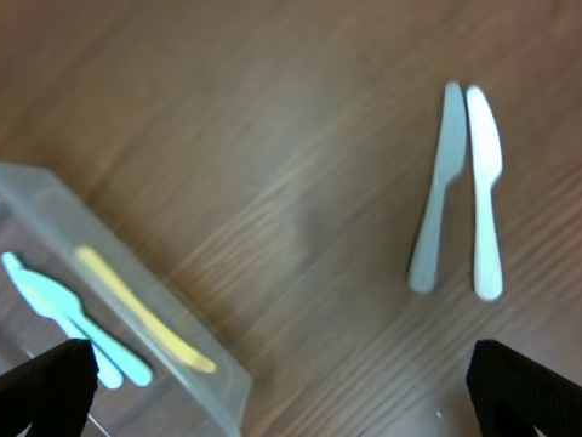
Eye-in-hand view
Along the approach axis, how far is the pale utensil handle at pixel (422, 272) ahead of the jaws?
22.1 centimetres
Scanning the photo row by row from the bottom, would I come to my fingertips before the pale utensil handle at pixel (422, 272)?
yes
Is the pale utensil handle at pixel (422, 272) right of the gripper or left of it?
right
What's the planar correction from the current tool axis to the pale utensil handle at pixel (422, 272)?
right: 12.7 centimetres; down: 11.5 centimetres
